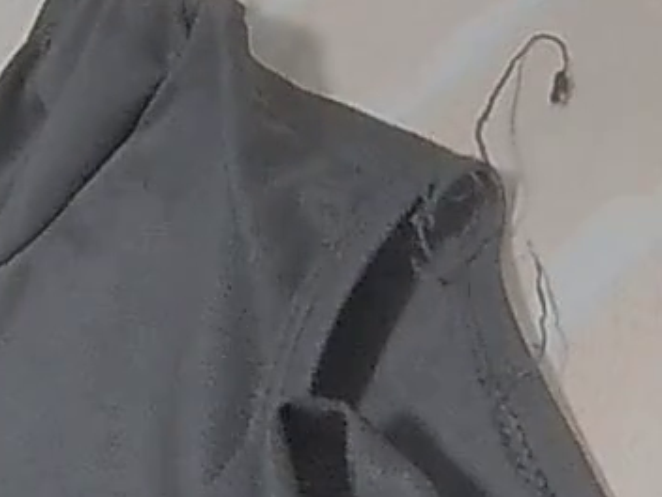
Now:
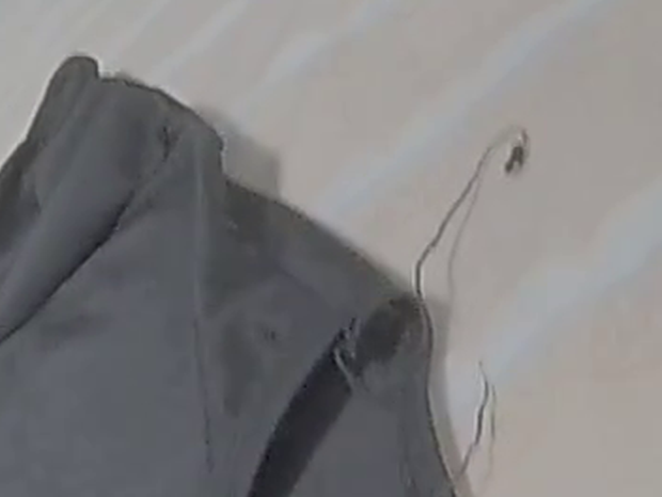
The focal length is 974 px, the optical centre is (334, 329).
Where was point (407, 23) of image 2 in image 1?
out of view
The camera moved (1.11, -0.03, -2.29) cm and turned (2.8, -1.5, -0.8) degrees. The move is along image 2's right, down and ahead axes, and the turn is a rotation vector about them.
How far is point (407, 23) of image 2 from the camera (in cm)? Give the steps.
Same point in image 1: out of view, so can't triangulate
Depth ≈ 27.5 cm
